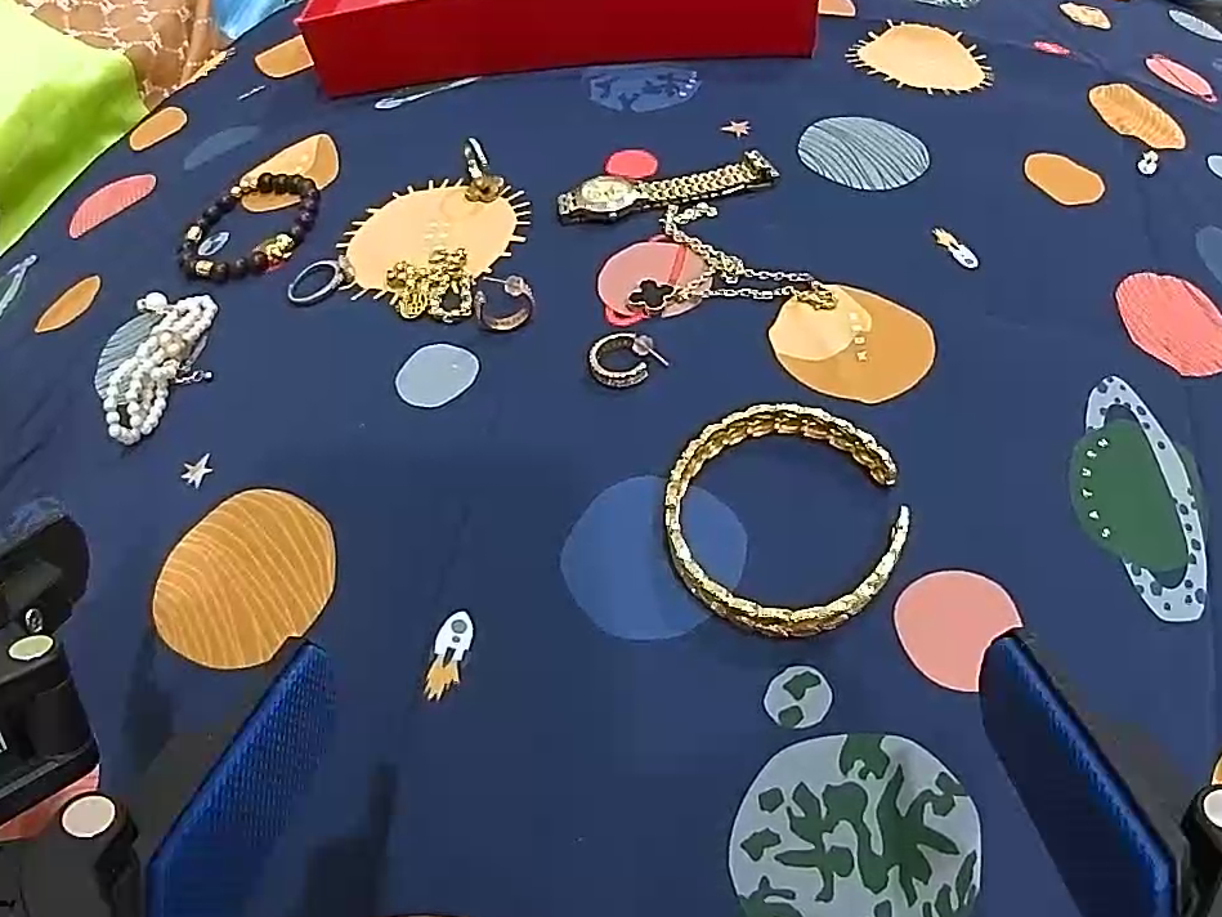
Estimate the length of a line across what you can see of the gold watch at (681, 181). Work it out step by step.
Physical size ~ 7.7 cm
Edge pixels: (558, 208), (769, 162)
Apparent size = sqrt((769 - 558)**2 + (208 - 162)**2) = 216 px
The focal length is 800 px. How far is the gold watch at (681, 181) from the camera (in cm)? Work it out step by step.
Depth = focal length * physical size / apparent size = 800 * 7.7 / 216 = 28.5 cm
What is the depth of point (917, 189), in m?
0.273
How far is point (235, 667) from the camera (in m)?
0.167
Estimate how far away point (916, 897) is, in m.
0.131
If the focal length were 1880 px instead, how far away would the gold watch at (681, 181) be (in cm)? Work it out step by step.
Depth = focal length * physical size / apparent size = 1880 * 7.7 / 216 = 67.0 cm
